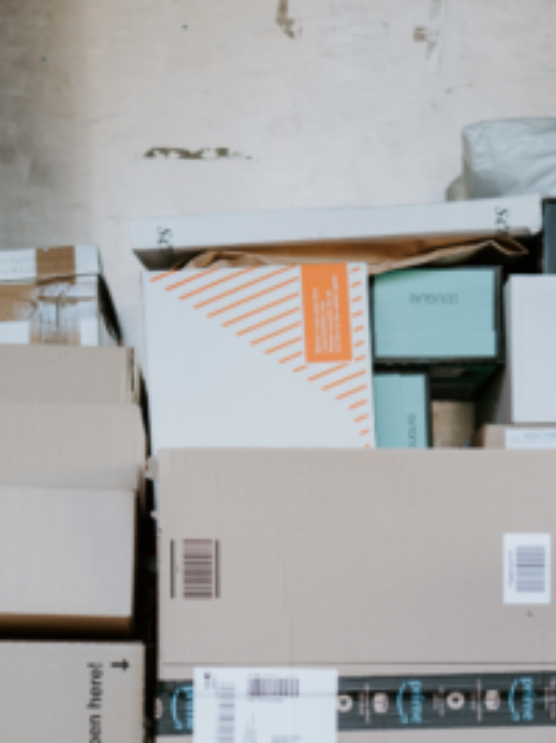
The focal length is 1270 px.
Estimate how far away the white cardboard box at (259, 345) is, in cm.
181.8
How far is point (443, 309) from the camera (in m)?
1.904
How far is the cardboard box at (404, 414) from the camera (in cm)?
191.7
